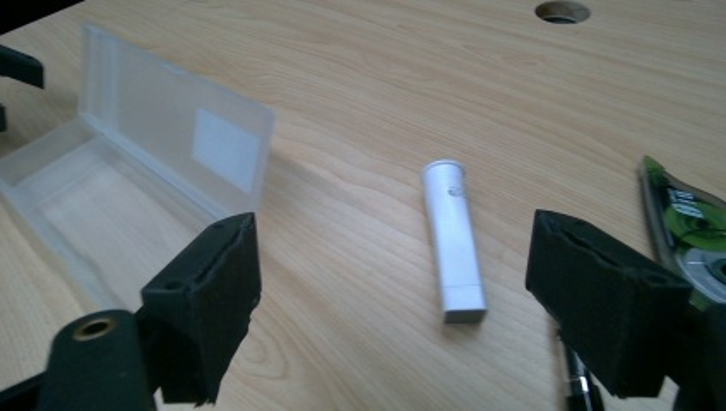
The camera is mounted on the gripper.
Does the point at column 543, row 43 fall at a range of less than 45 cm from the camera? yes
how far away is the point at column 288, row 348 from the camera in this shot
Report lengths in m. 0.182 m
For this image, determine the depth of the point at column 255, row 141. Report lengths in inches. 7.6 in
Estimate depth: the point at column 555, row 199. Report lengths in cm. 22.2 cm
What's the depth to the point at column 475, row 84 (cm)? 29.9 cm
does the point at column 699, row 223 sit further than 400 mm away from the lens no
